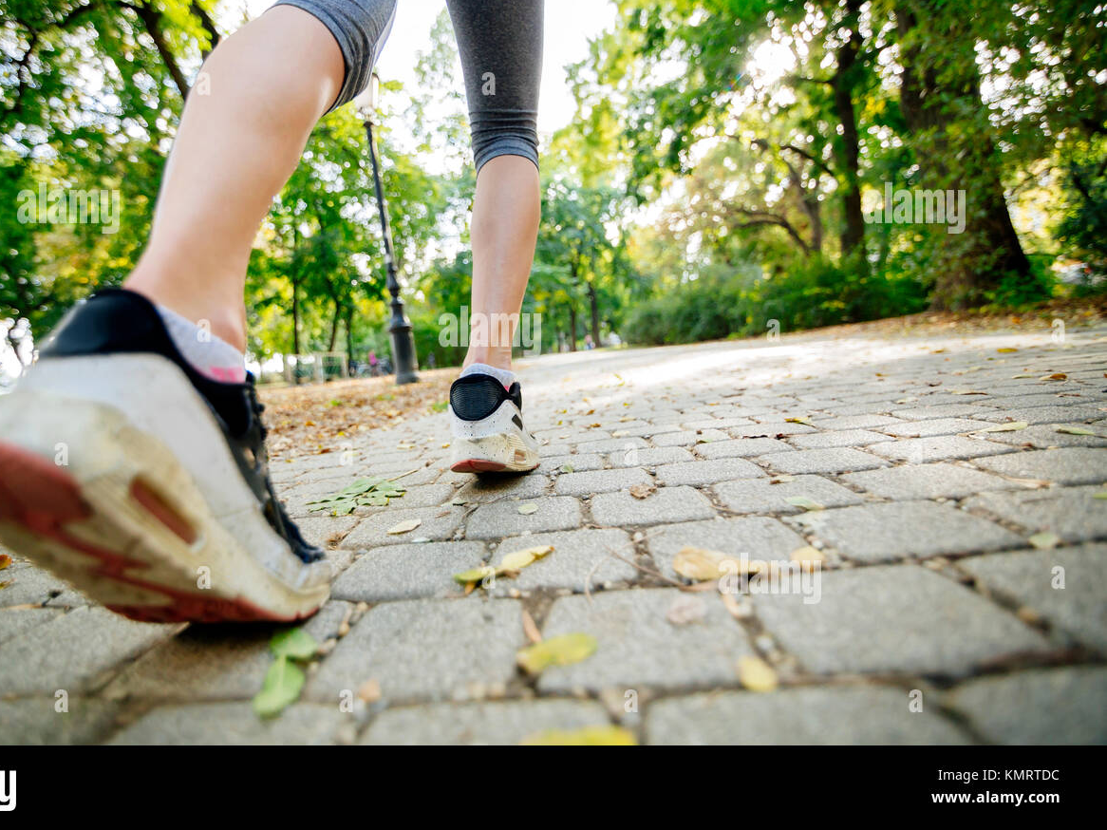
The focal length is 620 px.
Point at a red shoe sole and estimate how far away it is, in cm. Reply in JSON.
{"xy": [59, 506], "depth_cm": 34.6}
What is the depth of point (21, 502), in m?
0.349
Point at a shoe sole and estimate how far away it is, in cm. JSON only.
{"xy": [116, 525], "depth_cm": 35.6}
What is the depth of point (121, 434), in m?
0.363
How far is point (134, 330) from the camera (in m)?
0.402
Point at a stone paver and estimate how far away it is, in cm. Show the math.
Position in the image: (799, 719)
Opposite edges: (647, 719), (967, 739)
Size in pixels = sqrt((967 - 647)^2 + (739 - 719)^2) = 321 px
Actual size: about 17.3 cm
Depth = focal length * actual size / size in pixels = 620 * 17.3 / 321 = 33.4 cm
